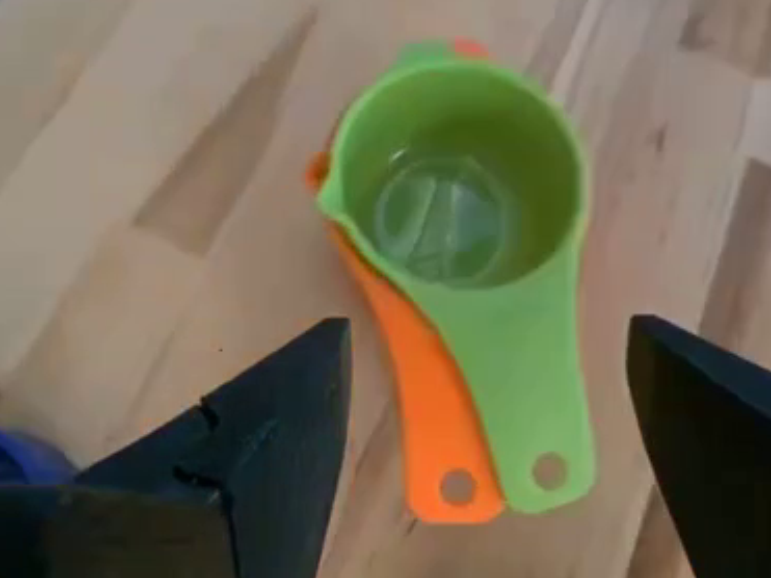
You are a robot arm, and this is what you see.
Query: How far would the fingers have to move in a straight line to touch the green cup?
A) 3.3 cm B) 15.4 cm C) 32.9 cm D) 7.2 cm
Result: B
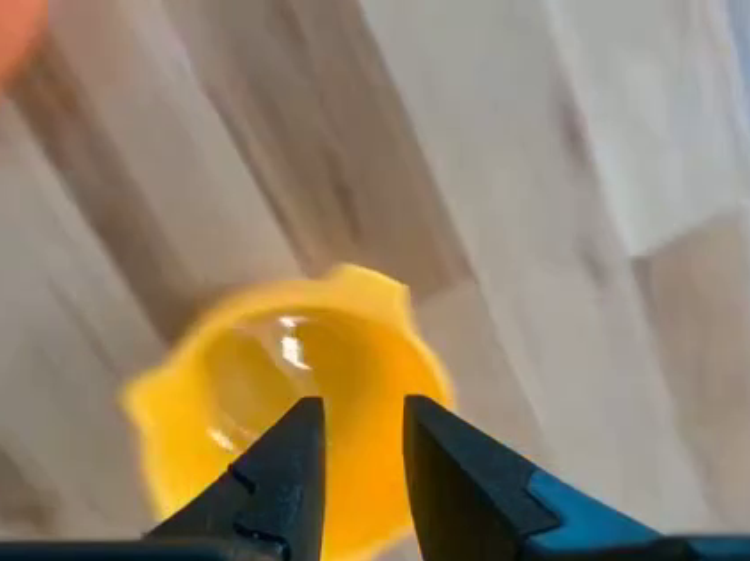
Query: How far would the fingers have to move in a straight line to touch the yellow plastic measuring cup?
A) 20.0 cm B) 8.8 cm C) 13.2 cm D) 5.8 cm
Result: D
